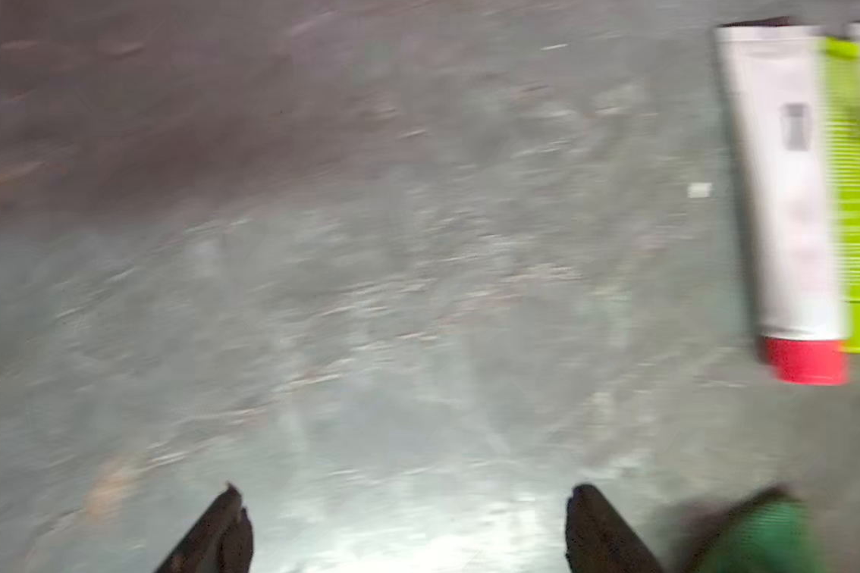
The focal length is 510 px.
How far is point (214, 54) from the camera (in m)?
0.188
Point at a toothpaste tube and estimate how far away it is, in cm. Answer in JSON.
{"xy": [770, 55], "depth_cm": 25.1}
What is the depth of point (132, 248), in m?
0.178
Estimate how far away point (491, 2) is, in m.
0.220
